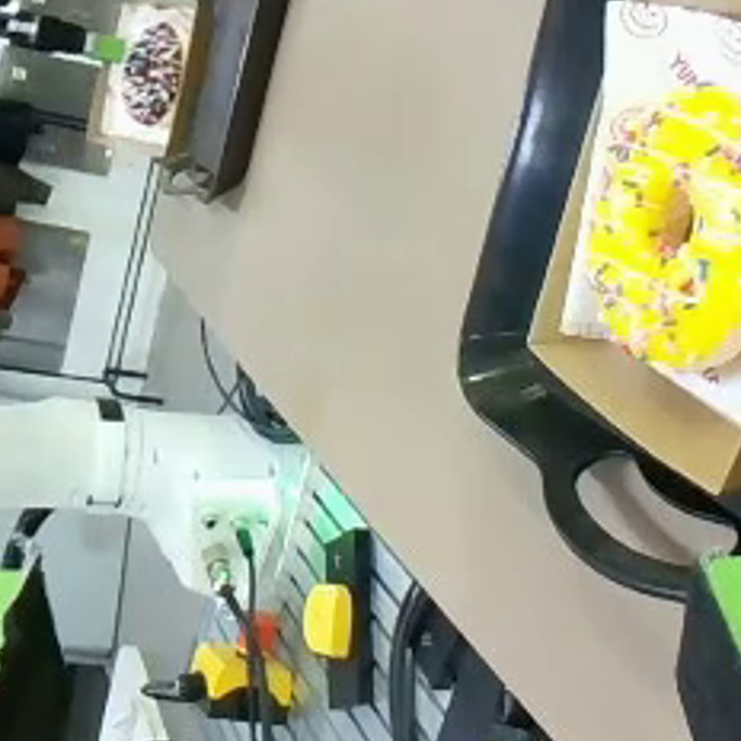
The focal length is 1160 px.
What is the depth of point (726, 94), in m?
0.363
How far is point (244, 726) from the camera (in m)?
1.059
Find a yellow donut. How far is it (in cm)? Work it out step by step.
Pixel: (701, 221)
Opposite edges: (670, 365), (725, 89)
Size in the image = √((725 − 670)² + (365 − 89)²) = 281 px
Real size ≈ 9.2 cm
Distance = focal length × real size ÷ size in the image = 1160 × 9.2 ÷ 281 = 38.0 cm
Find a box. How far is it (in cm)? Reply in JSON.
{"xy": [720, 455], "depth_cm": 34.7}
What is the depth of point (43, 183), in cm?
432.1
